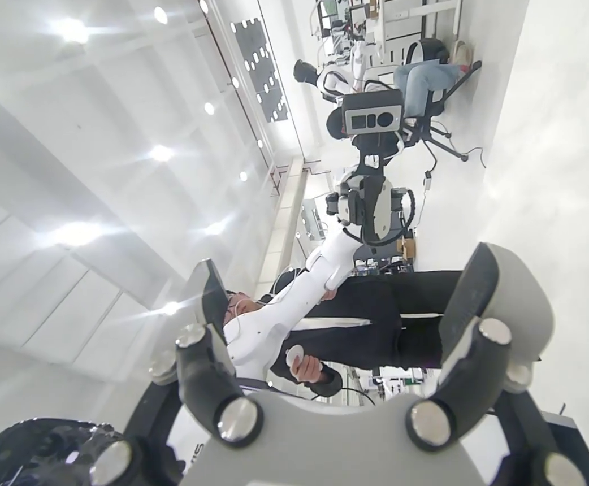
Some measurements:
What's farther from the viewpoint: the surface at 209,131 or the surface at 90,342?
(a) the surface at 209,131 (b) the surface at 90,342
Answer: (a) the surface at 209,131
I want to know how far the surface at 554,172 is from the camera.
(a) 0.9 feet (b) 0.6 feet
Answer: (a) 0.9 feet
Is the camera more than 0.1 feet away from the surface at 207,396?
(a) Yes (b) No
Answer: (a) Yes
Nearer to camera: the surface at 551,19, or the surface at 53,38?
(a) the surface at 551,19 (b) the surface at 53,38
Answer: (a) the surface at 551,19
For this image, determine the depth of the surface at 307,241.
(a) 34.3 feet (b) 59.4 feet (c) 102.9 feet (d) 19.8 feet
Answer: (d) 19.8 feet
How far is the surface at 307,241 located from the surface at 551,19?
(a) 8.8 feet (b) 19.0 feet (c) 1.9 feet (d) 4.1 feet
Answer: (b) 19.0 feet
